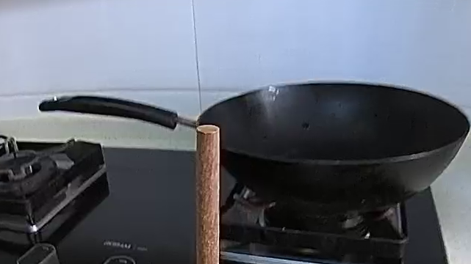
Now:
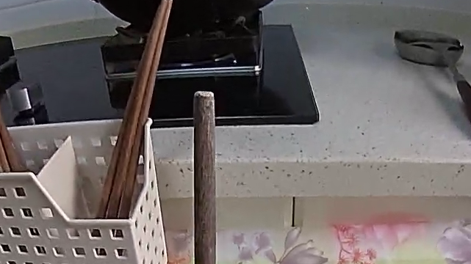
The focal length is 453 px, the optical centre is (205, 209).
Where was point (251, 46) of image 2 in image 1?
[398, 253]
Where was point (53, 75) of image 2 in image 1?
[150, 221]
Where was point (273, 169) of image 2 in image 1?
out of view
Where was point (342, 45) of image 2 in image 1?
out of view
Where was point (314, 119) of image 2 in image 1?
out of view
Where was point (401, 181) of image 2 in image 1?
out of view
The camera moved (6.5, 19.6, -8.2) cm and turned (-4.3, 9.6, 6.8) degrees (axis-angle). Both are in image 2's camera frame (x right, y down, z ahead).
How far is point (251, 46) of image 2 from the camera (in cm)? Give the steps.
In image 1: (398, 253)
Lens distortion: too large to triangulate
Estimated depth ≈ 54.4 cm
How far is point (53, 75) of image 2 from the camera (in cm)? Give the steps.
In image 1: (150, 221)
Lens distortion: too large to triangulate
Estimated depth ≈ 65.5 cm
